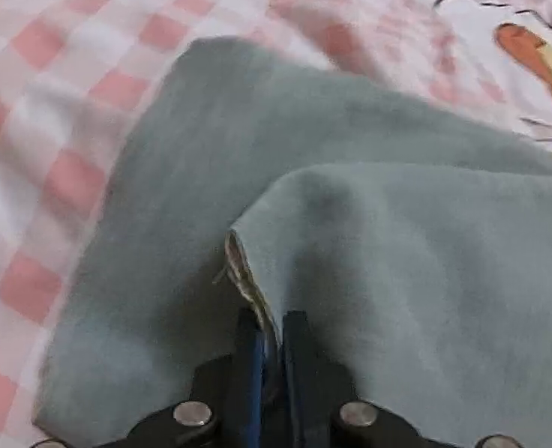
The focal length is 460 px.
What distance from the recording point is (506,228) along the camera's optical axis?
0.492ft

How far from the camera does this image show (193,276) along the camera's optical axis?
0.12 meters

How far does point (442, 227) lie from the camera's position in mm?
140

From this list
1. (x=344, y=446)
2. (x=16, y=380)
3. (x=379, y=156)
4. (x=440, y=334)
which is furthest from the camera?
(x=379, y=156)

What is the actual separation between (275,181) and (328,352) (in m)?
0.05

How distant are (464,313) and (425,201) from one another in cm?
3.8

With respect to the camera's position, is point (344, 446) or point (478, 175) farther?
point (478, 175)

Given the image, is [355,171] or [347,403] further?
[355,171]

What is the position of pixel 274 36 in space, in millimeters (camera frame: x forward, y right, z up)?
(188, -1, 82)

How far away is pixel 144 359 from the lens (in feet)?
0.36

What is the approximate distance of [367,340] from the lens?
113mm

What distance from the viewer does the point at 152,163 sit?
0.13m

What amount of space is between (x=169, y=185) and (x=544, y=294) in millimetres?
133

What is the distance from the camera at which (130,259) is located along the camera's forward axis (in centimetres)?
12.0

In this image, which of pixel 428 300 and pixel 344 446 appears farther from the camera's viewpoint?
pixel 428 300

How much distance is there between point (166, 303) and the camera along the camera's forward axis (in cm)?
11.6

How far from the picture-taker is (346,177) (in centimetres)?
13.5

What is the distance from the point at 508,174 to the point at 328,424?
12.8cm

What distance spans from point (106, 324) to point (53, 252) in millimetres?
26

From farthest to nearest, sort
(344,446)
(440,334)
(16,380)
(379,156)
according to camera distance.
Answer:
(379,156)
(440,334)
(16,380)
(344,446)

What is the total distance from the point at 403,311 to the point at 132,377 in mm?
74

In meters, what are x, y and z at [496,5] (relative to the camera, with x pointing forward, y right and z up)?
(0.379, 0.219, 0.213)

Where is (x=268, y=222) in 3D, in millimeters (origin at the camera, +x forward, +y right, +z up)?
(123, -2, 0)
